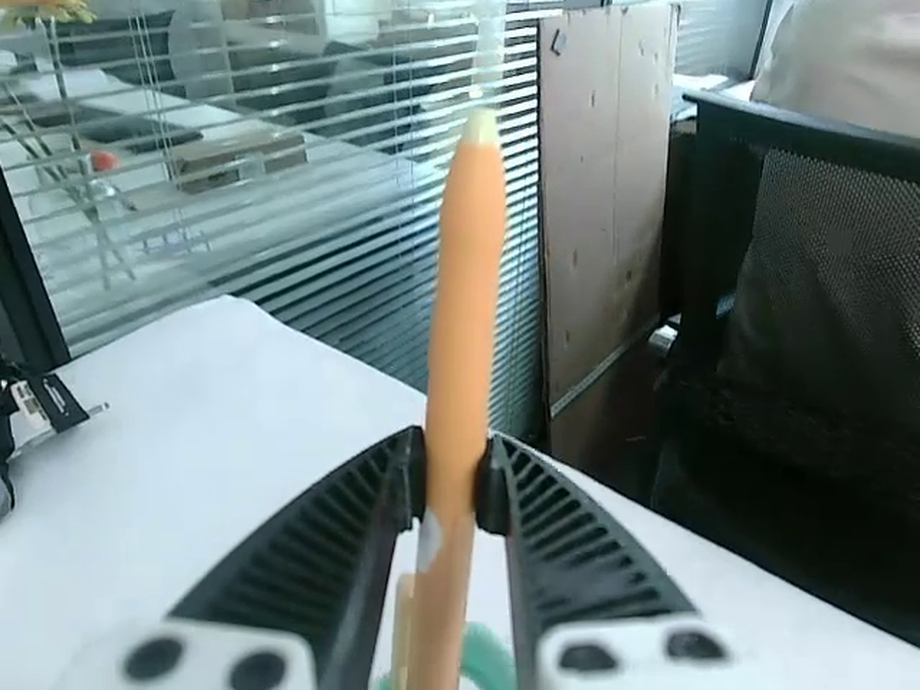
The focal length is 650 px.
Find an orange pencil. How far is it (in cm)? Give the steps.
Pixel: (462, 345)
Edges: (429, 398), (488, 402)
Size in the image = √((488 − 429)² + (402 − 398)²) = 59 px
Real size ≈ 1.2 cm
Distance from the camera = focal length × real size ÷ size in the image = 650 × 1.2 ÷ 59 = 13.2 cm
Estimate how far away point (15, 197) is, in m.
0.523
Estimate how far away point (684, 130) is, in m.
1.117
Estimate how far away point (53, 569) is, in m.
0.392
